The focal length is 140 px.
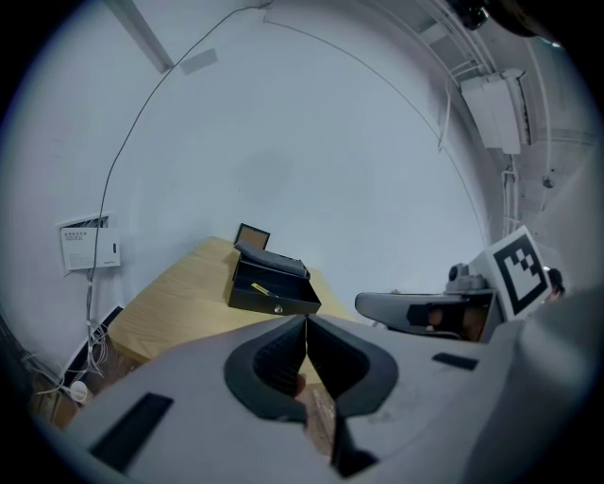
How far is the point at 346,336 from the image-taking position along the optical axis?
0.229 ft

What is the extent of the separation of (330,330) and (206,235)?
2.374ft

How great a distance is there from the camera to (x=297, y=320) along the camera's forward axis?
0.095 m

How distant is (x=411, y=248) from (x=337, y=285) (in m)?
0.703

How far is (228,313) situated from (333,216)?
652 mm

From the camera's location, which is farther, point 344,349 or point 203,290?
point 203,290

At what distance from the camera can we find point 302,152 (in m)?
0.624

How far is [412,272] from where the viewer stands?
3.591 ft

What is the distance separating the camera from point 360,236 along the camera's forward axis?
0.829 metres

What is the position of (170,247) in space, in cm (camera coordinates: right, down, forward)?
(-66.9, 2.6, 56.8)

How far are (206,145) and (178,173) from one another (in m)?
0.182

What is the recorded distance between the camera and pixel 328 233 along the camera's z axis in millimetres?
774

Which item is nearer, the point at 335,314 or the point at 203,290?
the point at 203,290

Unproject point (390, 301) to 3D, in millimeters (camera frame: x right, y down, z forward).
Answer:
(83, 56, 116)

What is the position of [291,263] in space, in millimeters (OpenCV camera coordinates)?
(-40, 75, 497)

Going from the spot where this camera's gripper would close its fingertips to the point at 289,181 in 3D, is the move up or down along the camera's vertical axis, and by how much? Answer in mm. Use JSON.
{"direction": "up", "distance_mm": 341}

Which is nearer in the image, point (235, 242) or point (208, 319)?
point (208, 319)

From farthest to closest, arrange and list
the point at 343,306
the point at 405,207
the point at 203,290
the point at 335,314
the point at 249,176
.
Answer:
the point at 405,207, the point at 249,176, the point at 343,306, the point at 335,314, the point at 203,290

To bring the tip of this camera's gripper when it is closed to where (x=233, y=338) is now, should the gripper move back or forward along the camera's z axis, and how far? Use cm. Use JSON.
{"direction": "back", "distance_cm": 4.4}

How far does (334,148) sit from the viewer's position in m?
0.653

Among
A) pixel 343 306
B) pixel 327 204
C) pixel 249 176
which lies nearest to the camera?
pixel 343 306

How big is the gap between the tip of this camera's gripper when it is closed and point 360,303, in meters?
0.063

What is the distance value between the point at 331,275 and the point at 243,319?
647mm

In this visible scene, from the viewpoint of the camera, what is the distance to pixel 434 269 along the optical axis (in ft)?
4.007

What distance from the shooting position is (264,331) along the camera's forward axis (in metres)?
0.076

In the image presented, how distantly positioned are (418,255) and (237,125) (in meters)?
1.575

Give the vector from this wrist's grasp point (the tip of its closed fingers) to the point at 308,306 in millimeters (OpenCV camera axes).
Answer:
(7, 118, 248)
